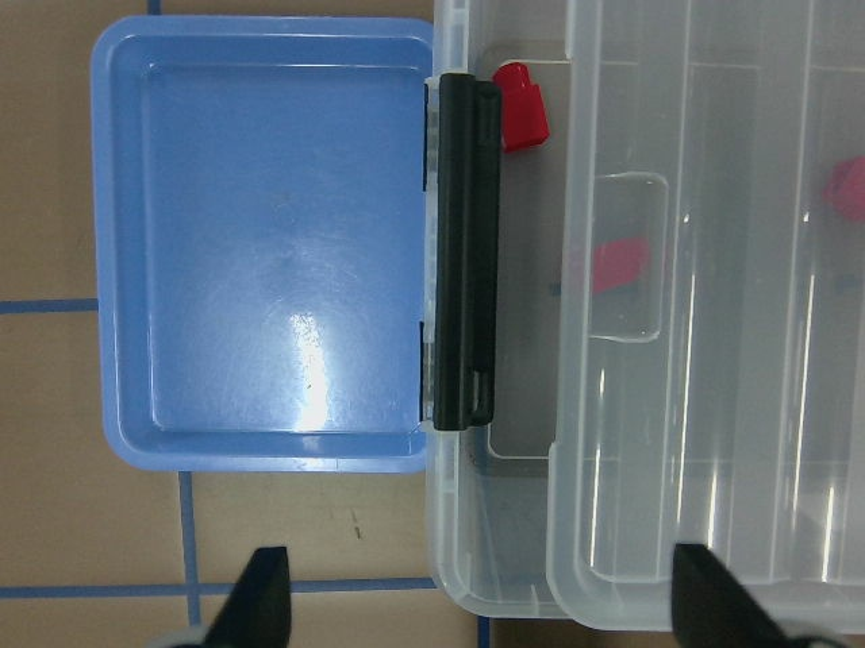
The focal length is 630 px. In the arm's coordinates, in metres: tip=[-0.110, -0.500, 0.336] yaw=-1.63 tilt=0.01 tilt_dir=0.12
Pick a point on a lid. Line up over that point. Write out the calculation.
Lid: at (260, 141)
Going straight down, the gripper lands at: (461, 409)
Offset right in the image ~ -0.146 m
Offset up in the image ~ 0.171 m
Image right, in the arm's axes = (cos(yaw), sin(yaw)) = (cos(-1.63), sin(-1.63)) = (-0.059, -0.998)
Image up, in the arm's axes = (-sin(yaw), cos(yaw)) = (0.998, -0.059)
Move = offset right * image right + offset up * image up = -0.146 * (-0.059, -0.998) + 0.171 * (0.998, -0.059) = (0.179, 0.136) m
Goal = tip + move = (-0.110, -0.500) + (0.179, 0.136) = (0.069, -0.364) m
Length of the move = sqrt(0.179**2 + 0.136**2) = 0.225 m
Lined up to begin with (within 0.02 m)? 0.225 >= 0.02, so no
